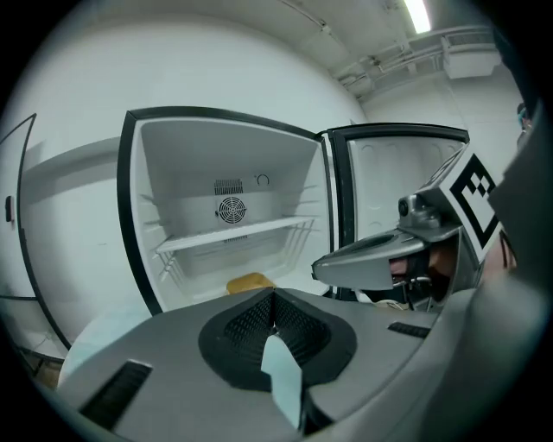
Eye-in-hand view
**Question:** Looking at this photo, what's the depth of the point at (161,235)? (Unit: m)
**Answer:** 0.194

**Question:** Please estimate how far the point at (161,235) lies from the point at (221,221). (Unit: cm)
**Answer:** 17.8

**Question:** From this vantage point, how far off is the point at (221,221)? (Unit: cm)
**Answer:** 36.2

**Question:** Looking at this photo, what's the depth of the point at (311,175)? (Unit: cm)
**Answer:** 32.7

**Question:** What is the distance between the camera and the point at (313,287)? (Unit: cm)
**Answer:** 36.6

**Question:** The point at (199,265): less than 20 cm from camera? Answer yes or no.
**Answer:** No

